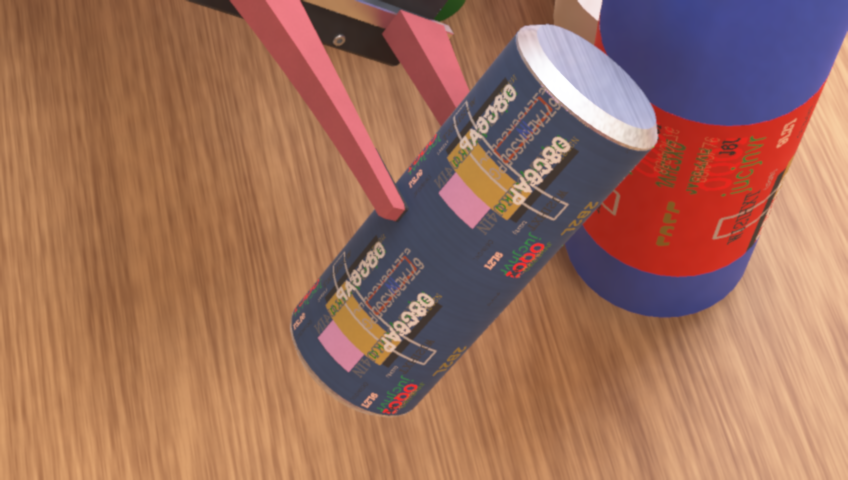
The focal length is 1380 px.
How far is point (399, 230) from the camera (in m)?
0.423
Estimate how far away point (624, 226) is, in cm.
57.1
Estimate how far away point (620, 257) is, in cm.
59.2
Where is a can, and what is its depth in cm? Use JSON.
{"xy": [473, 220], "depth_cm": 40.8}
